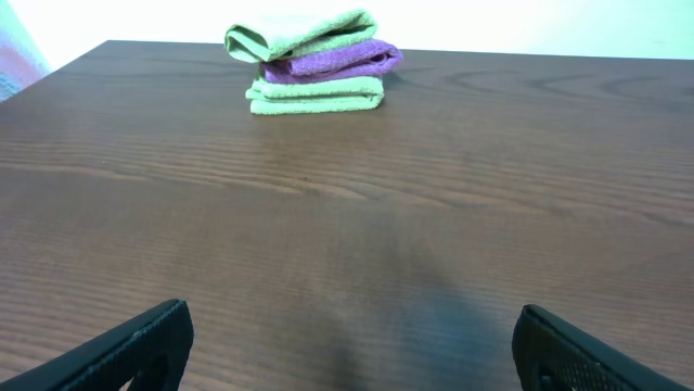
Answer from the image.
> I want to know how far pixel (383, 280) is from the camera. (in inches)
about 10.3 in
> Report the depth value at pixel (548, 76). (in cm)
about 48.9 cm
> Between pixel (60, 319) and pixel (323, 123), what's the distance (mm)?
about 298 mm
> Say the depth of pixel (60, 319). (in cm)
about 24.7 cm
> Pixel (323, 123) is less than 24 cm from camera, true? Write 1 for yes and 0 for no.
0
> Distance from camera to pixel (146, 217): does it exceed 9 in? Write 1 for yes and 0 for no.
1
